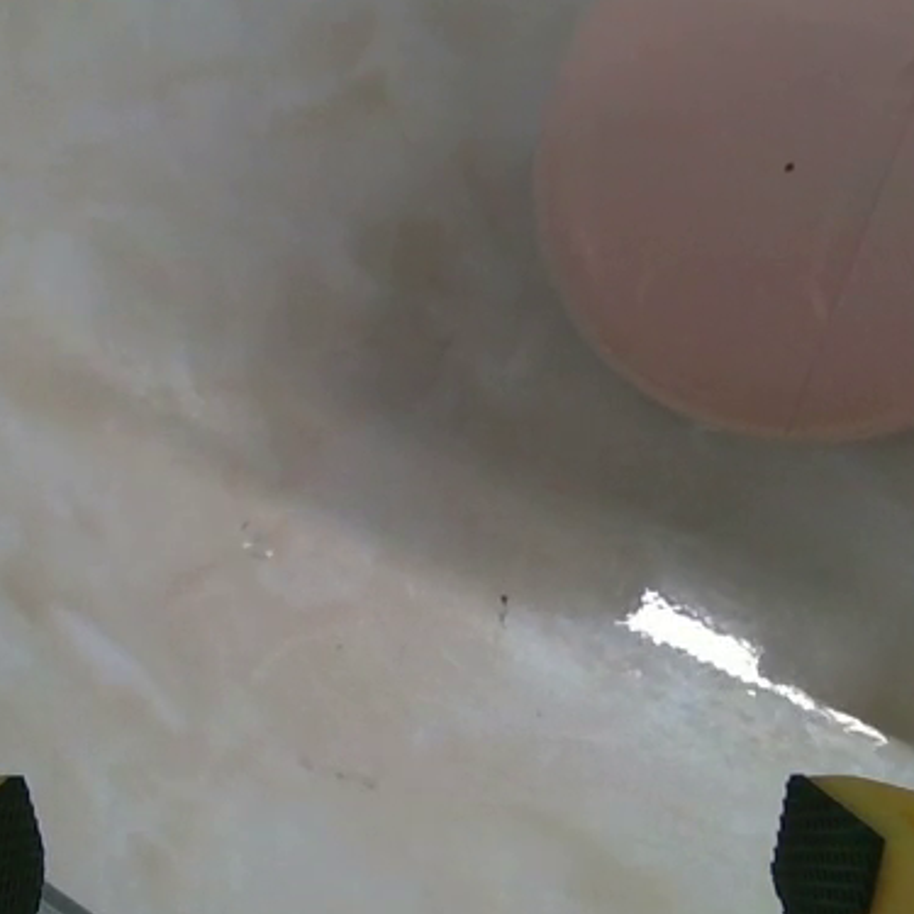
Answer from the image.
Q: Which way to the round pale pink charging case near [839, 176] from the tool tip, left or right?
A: right
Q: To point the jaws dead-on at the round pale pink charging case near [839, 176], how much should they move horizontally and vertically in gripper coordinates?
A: right 4.3 cm / up 5.7 cm
